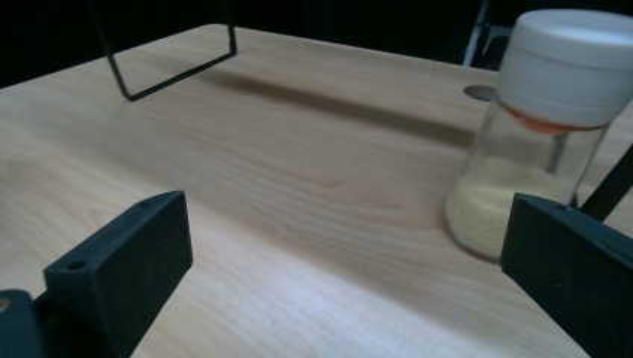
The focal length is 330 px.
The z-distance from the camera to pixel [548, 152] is 12cm.
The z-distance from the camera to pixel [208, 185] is 19cm.
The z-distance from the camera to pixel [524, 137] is 12cm.
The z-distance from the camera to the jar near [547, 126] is 11cm.
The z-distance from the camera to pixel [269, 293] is 13cm.
